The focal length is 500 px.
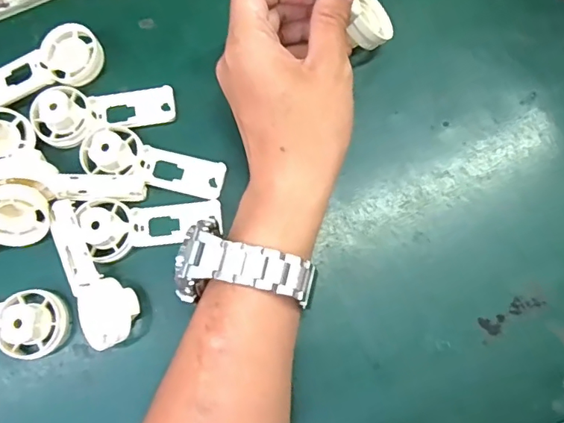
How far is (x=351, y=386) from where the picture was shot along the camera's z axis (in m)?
0.31

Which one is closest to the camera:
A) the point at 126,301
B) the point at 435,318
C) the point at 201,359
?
the point at 201,359

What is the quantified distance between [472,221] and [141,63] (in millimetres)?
249

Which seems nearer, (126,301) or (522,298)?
(126,301)

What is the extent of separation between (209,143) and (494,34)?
0.713ft

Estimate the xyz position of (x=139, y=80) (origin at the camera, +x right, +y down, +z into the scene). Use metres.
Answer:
(-0.100, -0.092, 0.342)

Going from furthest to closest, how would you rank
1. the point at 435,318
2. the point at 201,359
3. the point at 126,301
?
the point at 435,318 → the point at 126,301 → the point at 201,359

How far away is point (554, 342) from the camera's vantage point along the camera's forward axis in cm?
31.9

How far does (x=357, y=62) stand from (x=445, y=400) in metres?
0.23

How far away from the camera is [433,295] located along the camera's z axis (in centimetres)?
32.3

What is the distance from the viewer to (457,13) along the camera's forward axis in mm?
361

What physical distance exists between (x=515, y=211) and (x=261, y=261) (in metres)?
0.18

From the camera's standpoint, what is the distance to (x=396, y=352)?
315 mm

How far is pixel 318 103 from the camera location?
10.56 inches

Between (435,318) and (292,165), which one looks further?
(435,318)

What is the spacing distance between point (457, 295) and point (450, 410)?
67mm

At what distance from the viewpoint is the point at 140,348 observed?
1.020 ft

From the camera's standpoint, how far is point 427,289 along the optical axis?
1.062 ft

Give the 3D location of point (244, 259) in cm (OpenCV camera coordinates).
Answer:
(-2.0, 2.5, 26.1)

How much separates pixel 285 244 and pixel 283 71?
3.63 inches

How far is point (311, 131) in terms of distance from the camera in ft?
0.88

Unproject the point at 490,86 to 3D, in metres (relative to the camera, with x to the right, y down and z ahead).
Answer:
(0.143, -0.086, 0.351)
